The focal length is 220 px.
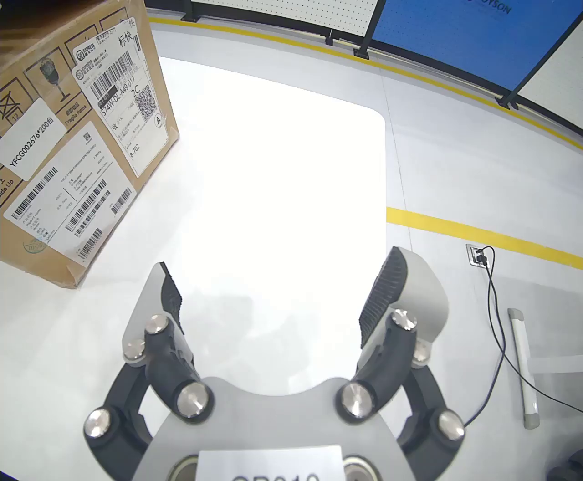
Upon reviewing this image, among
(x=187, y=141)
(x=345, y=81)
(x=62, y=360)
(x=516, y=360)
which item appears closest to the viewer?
(x=62, y=360)

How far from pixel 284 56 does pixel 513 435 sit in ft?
7.975

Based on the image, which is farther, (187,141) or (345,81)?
(345,81)

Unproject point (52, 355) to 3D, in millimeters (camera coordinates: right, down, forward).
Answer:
(-216, 104, 190)

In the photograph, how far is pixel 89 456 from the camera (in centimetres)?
16.4

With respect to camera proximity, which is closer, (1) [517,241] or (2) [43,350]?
(2) [43,350]

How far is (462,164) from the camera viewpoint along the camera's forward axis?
1.350 m

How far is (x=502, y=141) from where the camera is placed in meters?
1.543

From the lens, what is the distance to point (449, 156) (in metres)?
1.364

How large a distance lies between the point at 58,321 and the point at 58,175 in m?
0.140

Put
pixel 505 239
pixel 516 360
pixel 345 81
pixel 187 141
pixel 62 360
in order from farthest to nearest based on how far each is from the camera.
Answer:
pixel 345 81, pixel 505 239, pixel 516 360, pixel 187 141, pixel 62 360

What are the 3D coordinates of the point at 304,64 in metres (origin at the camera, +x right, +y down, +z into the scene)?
(0.128, -1.314, 1.581)

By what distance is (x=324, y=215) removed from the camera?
0.290m

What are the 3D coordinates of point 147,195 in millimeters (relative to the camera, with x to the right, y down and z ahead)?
(-172, -56, 269)

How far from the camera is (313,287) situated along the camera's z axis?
0.250m

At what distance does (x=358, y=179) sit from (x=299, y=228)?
0.127m

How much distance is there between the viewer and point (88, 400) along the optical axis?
18.2 cm

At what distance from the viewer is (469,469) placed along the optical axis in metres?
0.657

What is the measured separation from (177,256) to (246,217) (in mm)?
89

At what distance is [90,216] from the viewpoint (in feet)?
0.681

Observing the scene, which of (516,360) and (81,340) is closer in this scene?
(81,340)

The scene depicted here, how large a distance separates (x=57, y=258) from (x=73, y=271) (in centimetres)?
2.5

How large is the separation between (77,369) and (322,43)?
8.020 feet
